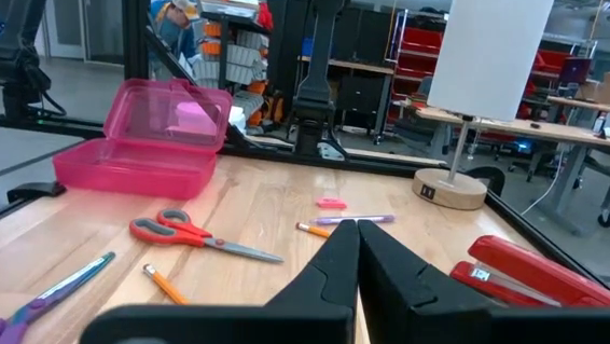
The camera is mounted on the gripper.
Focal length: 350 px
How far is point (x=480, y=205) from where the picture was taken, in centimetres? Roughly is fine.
The depth is 64 centimetres.
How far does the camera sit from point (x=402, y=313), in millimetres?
That's 62 millimetres.
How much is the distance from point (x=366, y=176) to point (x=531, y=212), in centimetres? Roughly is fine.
About 287 centimetres, straight-line.
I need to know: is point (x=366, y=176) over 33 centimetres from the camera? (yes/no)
Yes
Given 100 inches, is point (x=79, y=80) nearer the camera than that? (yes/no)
No
